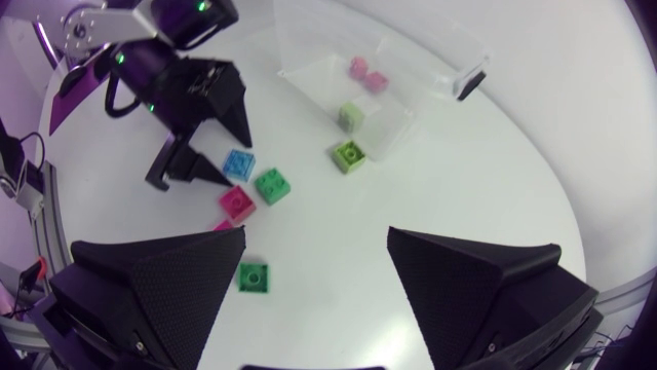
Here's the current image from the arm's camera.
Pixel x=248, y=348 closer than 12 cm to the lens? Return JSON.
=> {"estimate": false}
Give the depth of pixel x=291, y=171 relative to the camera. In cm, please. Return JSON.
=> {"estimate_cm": 30.3}
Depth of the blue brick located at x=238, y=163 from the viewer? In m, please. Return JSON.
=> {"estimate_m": 0.281}
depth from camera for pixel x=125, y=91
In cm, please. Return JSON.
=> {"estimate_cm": 34.9}
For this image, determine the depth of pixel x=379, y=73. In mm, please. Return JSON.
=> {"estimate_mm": 205}
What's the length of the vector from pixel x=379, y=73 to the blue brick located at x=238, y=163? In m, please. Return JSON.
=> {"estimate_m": 0.195}
